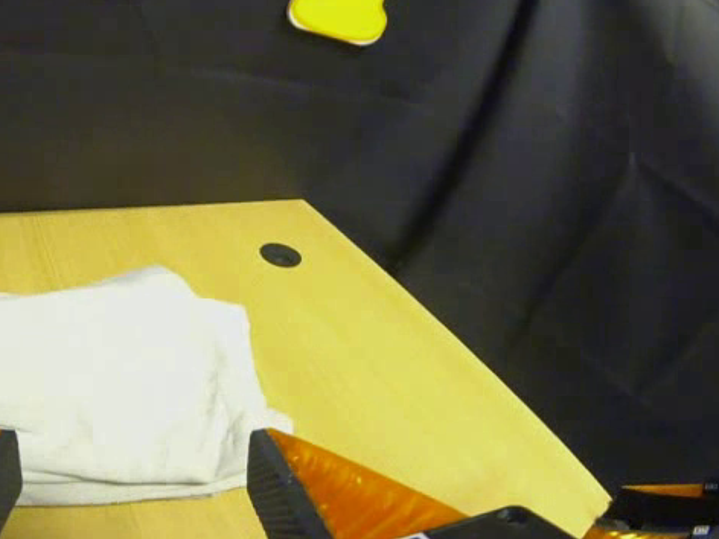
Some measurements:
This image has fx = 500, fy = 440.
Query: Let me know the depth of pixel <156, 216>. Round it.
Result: 47 centimetres
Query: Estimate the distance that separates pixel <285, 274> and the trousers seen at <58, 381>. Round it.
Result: 26 centimetres
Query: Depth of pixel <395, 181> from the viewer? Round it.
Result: 67 centimetres
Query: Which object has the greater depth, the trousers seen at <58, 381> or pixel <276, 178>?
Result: Pixel <276, 178>
